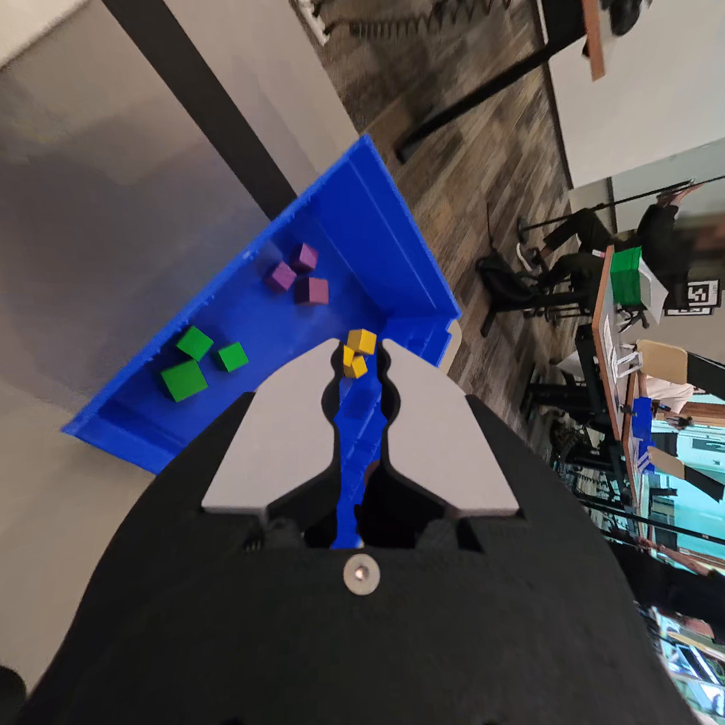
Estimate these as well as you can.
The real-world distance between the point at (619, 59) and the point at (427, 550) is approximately 4.56 meters.
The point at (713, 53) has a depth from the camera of 2.54 meters.
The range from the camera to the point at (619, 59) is 2.78 meters.
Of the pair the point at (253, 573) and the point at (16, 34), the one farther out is the point at (16, 34).
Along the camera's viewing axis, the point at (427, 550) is 0.05 meters out.
